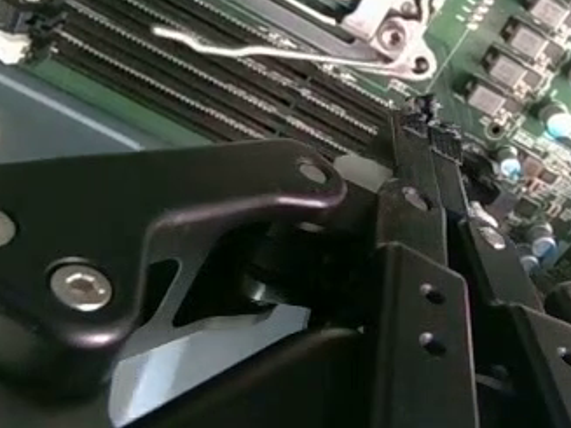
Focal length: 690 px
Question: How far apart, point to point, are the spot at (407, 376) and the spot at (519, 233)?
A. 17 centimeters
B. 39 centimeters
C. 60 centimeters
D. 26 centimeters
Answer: A. 17 centimeters

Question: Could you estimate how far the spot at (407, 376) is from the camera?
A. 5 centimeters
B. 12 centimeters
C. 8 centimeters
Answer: C. 8 centimeters

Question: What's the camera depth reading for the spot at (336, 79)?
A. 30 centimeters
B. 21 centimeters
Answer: B. 21 centimeters

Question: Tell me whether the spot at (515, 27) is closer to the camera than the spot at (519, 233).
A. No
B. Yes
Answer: B. Yes

